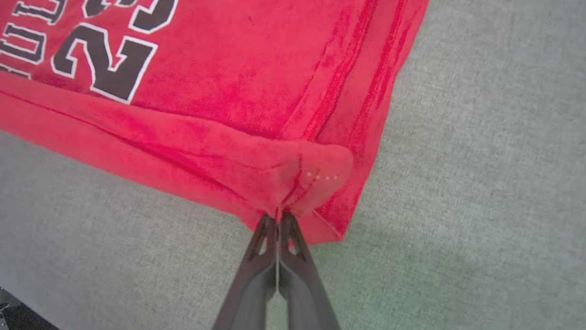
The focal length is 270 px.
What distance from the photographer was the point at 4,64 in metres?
0.195

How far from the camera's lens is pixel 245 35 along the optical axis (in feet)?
0.566

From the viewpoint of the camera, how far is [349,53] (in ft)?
0.519

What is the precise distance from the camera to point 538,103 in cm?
14.8

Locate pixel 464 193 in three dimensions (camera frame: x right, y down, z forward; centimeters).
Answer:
(8.7, 1.5, 13.9)

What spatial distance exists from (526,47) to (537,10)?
0.028 metres

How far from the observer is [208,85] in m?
0.167

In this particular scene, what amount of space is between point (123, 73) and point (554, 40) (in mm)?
260

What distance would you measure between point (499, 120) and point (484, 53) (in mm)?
40

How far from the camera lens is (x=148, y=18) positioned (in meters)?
0.183

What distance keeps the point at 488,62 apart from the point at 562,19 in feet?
0.184

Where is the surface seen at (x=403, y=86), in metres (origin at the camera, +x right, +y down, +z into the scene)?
(0.060, -0.043, 0.156)

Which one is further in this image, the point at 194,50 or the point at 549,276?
the point at 194,50

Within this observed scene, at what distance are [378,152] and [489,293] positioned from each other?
8.7 cm

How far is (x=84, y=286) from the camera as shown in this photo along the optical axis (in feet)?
0.506

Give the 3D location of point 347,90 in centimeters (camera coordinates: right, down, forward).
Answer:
(3.0, -4.1, 15.5)

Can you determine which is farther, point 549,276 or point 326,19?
point 326,19

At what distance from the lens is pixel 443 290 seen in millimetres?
129

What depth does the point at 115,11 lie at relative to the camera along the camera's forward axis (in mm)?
188
